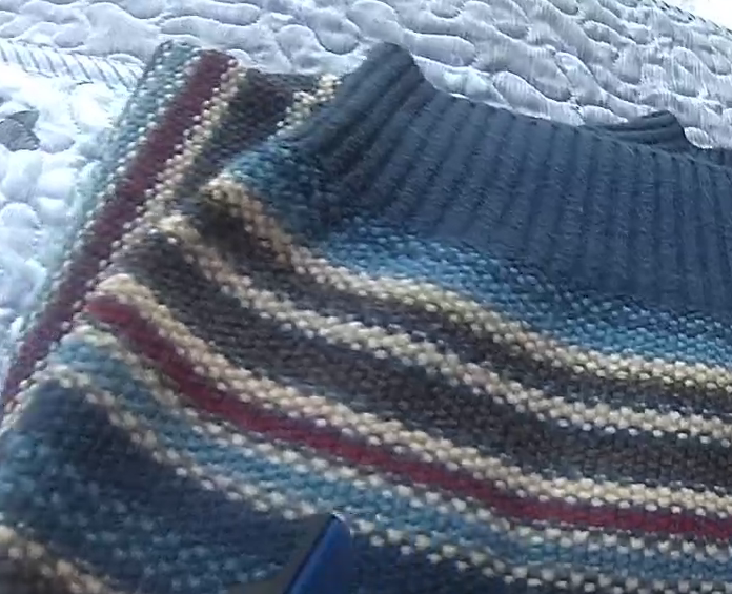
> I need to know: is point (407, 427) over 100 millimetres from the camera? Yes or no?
yes
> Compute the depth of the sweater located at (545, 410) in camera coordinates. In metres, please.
About 0.172 metres.
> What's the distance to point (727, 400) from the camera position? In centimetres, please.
Approximately 17.5 centimetres.
